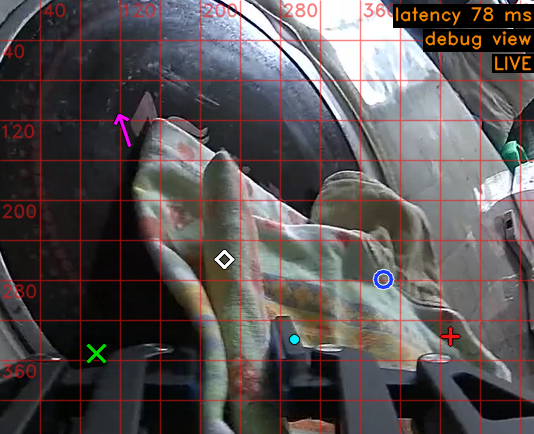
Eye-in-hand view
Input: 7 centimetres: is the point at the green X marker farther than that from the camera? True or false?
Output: True
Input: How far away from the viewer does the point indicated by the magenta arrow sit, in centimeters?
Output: Roughly 18.6 centimetres
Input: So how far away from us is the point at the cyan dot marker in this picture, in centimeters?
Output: Roughly 12.9 centimetres
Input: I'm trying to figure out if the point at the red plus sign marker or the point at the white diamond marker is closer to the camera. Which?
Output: The point at the white diamond marker
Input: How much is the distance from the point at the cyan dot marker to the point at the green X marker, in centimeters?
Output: Roughly 6.6 centimetres
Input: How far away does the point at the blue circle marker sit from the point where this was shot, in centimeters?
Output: Roughly 23.0 centimetres
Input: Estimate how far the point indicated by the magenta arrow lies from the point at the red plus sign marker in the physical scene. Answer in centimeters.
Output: Roughly 22.3 centimetres
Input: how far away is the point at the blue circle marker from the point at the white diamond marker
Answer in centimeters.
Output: Roughly 10.5 centimetres
